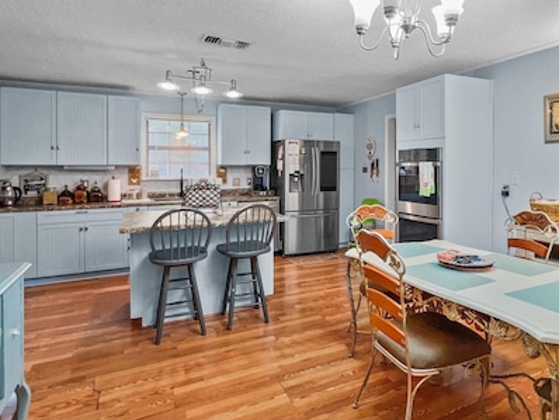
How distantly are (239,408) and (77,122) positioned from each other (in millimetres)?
4315

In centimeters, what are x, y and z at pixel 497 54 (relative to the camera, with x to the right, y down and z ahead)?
(207, -149, 338)

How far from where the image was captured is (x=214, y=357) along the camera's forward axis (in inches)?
116

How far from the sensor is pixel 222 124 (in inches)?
233

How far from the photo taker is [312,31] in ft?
10.0

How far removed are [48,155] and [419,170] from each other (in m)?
4.42

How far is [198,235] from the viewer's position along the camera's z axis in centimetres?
367

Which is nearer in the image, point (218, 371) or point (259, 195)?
point (218, 371)

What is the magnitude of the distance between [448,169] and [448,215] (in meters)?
0.46

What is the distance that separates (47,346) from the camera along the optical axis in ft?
10.9

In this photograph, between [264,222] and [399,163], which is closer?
[264,222]

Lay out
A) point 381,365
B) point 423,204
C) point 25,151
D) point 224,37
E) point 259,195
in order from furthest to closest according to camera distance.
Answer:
point 259,195, point 25,151, point 423,204, point 224,37, point 381,365

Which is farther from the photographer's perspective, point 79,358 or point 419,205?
point 419,205

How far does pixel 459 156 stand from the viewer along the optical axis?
12.1 feet

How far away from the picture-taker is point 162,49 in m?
3.71

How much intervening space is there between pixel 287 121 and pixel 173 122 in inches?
65.5

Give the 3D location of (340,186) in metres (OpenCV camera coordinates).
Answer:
(1.03, -0.41, 6.36)

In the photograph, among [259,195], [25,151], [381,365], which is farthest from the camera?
[259,195]

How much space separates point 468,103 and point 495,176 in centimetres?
80

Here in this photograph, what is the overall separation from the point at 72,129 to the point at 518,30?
507cm

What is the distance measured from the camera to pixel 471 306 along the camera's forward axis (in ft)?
5.19

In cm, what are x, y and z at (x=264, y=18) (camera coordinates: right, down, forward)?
(-10, -141, 285)

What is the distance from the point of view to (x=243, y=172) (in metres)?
6.45
